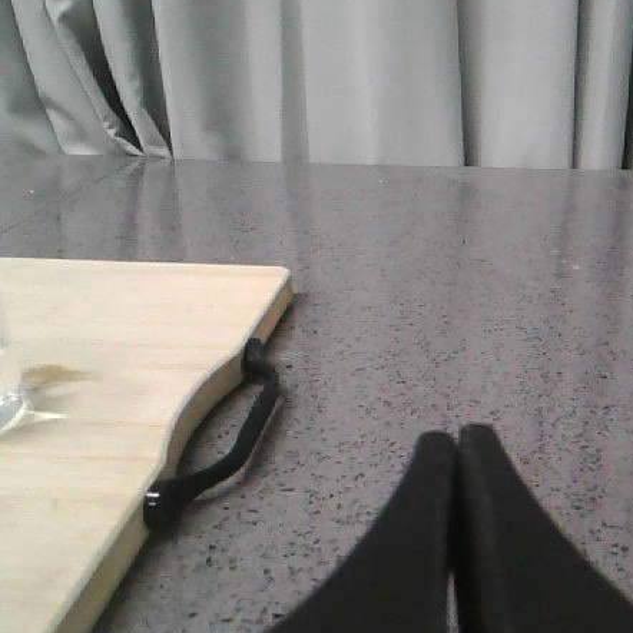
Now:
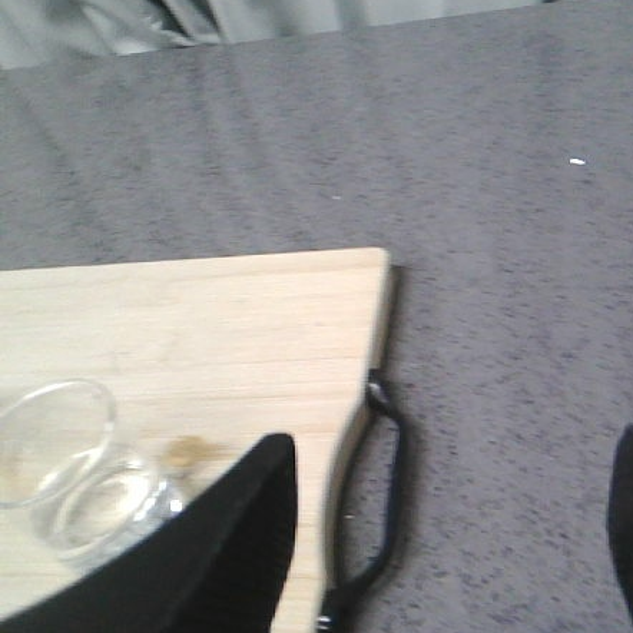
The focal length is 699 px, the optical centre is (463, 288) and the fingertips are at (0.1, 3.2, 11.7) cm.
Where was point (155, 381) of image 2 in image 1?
[29, 329]
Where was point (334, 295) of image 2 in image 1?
[229, 290]
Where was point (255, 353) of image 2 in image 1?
[139, 318]
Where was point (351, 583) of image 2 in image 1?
[189, 477]
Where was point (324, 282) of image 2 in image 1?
[223, 282]
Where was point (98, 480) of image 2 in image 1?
out of view
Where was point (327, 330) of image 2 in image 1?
[216, 309]
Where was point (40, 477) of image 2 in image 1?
out of view
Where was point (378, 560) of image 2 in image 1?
[221, 464]
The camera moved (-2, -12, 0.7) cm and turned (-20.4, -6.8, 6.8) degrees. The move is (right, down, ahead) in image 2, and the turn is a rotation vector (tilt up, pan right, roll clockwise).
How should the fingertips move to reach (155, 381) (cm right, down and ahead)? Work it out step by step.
Match in image 1: (29, 329)
Lens distortion: small
Without the rotation = (29, 329) rotated by (20.4, 6.8, -6.8) degrees = (119, 126)
Parallax in y = 126 - 381 = -255 px
Pixels from centre = 126 - 288 = -162 px
Depth = (focal length * move down - pixels from centre * move ahead) / parallax = (699 * (-12) - (-162) * 0.7) / (-255) = (-8388 - (-113.4)) / (-255) = -8274.6 / (-255) = 32.4 cm
Right of the camera = (x - centre x) * depth / focal length = (155 - 463) * 32.4 / 699 = -14.3 cm
Down from the camera = (y - centre y) * depth / focal length = (381 - 288) * 32.4 / 699 = 4.3 cm
From the fingertips = (right, down, depth) - fingertips = (-14.3, 4.3, 32.4) - (0.1, 3.2, 11.7) = (-14.4, 1.1, 20.7) cm
If I closed now, would that point be between the fingertips? no
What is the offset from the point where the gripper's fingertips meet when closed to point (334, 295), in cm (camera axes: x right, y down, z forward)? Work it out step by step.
Match in image 1: (229, 290)
Lens distortion: small
Without the rotation = (229, 290) rotated by (20.4, 6.8, -6.8) degrees = (295, 59)
Parallax in y = 59 - 295 = -236 px
Pixels from centre = 59 - 288 = -229 px
Depth = (focal length * move down - pixels from centre * move ahead) / parallax = (699 * (-12) - (-229) * 0.7) / (-236) = (-8388 - (-160.3)) / (-236) = -8227.7 / (-236) = 34.9 cm
Right of the camera = (x - centre x) * depth / focal length = (334 - 463) * 34.9 / 699 = -6.4 cm
Down from the camera = (y - centre y) * depth / focal length = (295 - 288) * 34.9 / 699 = 0.3 cm
From the fingertips = (right, down, depth) - fingertips = (-6.4, 0.3, 34.9) - (0.1, 3.2, 11.7) = (-6.5, -2.9, 23.2) cm
If I closed now, would that point be between the fingertips? no
